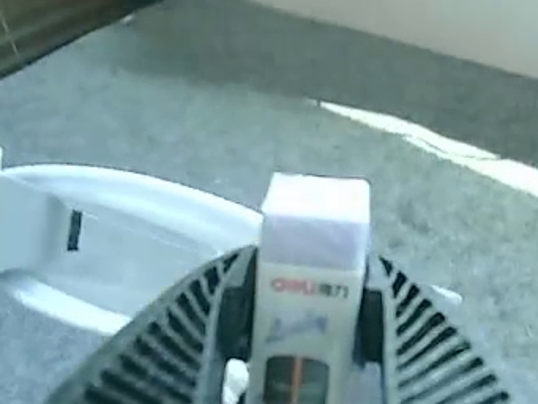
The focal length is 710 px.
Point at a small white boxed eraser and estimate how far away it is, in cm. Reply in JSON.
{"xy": [316, 216], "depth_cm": 11.6}
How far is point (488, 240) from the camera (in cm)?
40.7
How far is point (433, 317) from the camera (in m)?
0.108
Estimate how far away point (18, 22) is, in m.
0.683
